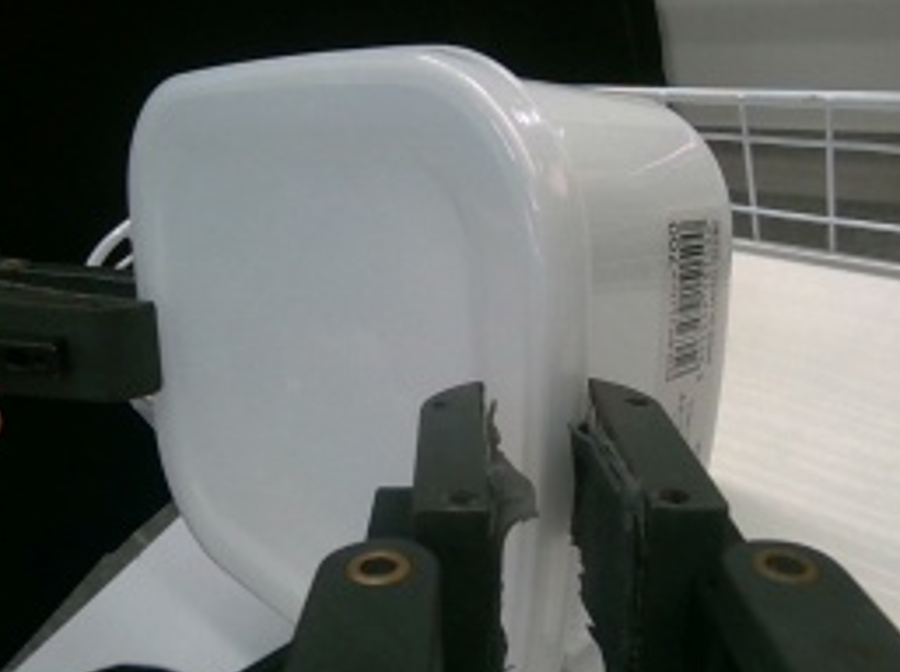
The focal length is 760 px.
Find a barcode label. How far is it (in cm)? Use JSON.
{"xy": [695, 232], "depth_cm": 15.7}
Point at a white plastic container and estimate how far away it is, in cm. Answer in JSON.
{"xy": [390, 201], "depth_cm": 13.6}
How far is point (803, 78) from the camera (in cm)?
161.9
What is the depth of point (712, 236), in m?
0.162
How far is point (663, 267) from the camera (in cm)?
14.8
